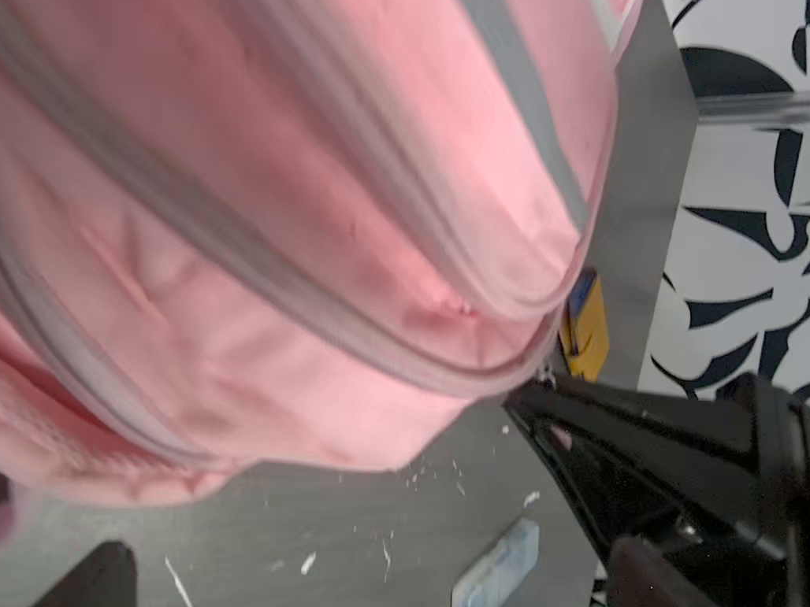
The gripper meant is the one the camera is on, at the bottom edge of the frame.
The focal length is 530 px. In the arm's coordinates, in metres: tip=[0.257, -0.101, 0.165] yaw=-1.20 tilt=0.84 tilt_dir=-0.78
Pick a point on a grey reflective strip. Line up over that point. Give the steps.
Grey reflective strip: pixel (526, 87)
Spot straight below the gripper: (169, 442)
Offset right in the picture ≈ 0.069 m
Offset up in the picture ≈ 0.087 m
Picture right, in the arm's axes = (cos(yaw), sin(yaw)) = (cos(-1.20), sin(-1.20)) = (0.362, -0.932)
Picture up, in the arm's axes = (-sin(yaw), cos(yaw)) = (0.932, 0.362)
Move = offset right · picture right + offset up · picture up = 0.069 · (0.362, -0.932) + 0.087 · (0.932, 0.362) = (0.106, -0.033) m
Target = tip + move = (0.257, -0.101) + (0.106, -0.033) = (0.363, -0.134) m
Length of the move = √(0.106² + (-0.033)²) = 0.111 m
Lined up already (within 0.02 m)? 0.111 ≥ 0.02, so no
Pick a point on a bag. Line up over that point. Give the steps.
Bag: pixel (27, 9)
Spot straight below the gripper: (169, 442)
Offset right in the picture ≈ -0.029 m
Offset up in the picture ≈ 0.095 m
Picture right, in the arm's axes = (cos(yaw), sin(yaw)) = (cos(-1.20), sin(-1.20)) = (0.362, -0.932)
Picture up, in the arm's axes = (-sin(yaw), cos(yaw)) = (0.932, 0.362)
Move = offset right · picture right + offset up · picture up = -0.029 · (0.362, -0.932) + 0.095 · (0.932, 0.362) = (0.078, 0.061) m
Target = tip + move = (0.257, -0.101) + (0.078, 0.061) = (0.335, -0.040) m
Length of the move = √(0.078² + 0.061²) = 0.099 m
Lined up already (within 0.02 m)? 0.099 ≥ 0.02, so no
